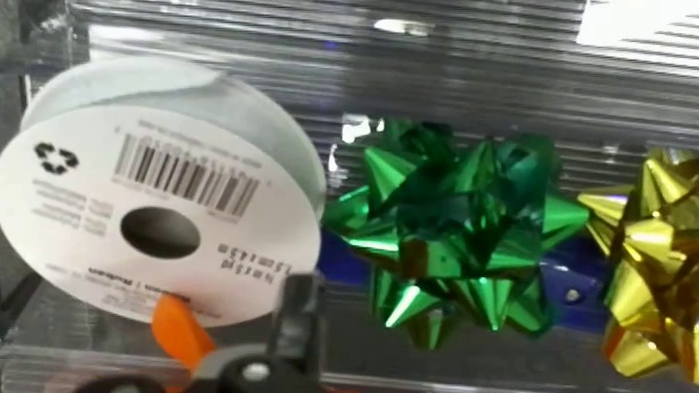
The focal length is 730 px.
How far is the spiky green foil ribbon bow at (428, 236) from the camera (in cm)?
18.3
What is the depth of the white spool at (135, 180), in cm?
16.8
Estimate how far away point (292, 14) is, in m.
0.228
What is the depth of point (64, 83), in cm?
16.4
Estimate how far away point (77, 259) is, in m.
0.188
